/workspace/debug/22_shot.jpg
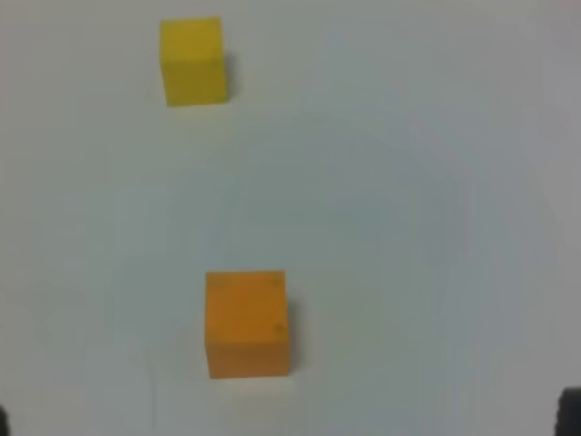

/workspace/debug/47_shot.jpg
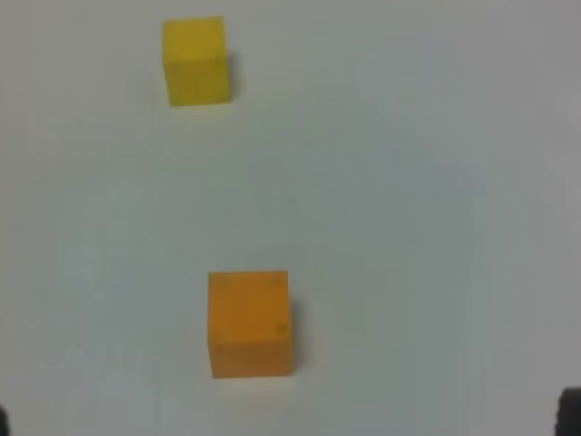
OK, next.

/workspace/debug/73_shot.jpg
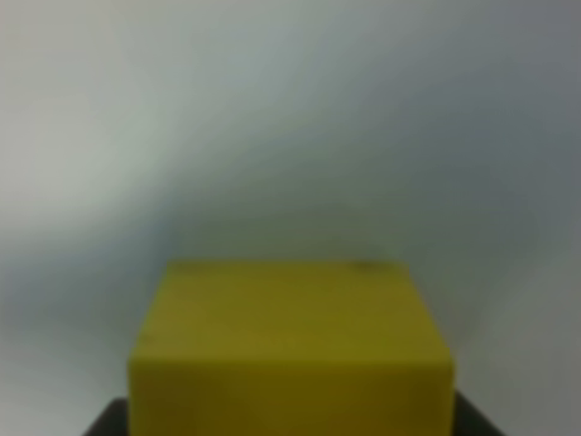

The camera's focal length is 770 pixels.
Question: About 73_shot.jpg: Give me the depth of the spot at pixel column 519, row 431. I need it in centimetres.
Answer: About 13.9 centimetres

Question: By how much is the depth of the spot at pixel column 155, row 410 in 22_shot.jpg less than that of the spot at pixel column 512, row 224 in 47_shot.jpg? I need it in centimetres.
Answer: 8.8 centimetres

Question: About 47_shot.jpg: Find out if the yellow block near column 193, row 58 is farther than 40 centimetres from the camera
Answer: Yes

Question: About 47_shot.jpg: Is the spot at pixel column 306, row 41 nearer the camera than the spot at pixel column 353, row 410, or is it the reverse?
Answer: The spot at pixel column 353, row 410

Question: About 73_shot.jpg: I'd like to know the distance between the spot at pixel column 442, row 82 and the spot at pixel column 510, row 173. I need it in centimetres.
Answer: About 1.9 centimetres

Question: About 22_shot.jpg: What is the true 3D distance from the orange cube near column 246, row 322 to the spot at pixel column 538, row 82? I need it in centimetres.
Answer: About 30.0 centimetres

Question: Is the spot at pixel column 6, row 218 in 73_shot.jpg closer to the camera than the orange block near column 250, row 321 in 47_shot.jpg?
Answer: Yes

